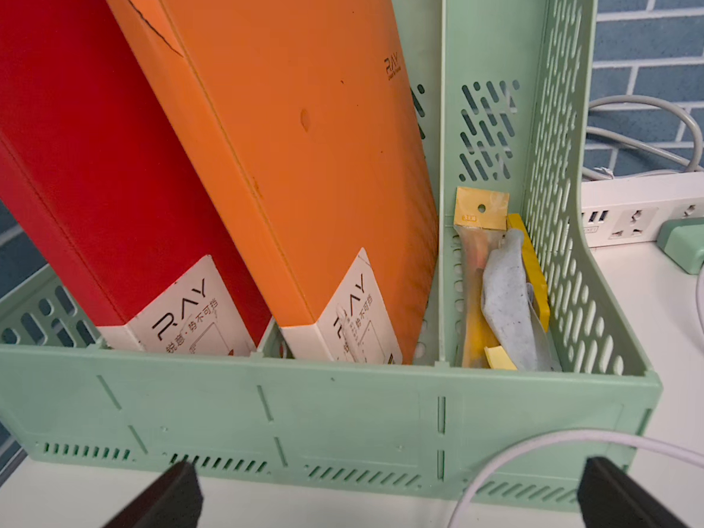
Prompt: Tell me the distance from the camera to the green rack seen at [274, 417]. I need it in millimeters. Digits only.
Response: 185

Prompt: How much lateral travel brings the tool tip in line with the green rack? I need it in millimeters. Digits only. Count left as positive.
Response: +54

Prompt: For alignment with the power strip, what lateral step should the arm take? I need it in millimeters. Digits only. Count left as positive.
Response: -203

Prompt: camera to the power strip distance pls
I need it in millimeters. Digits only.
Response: 341

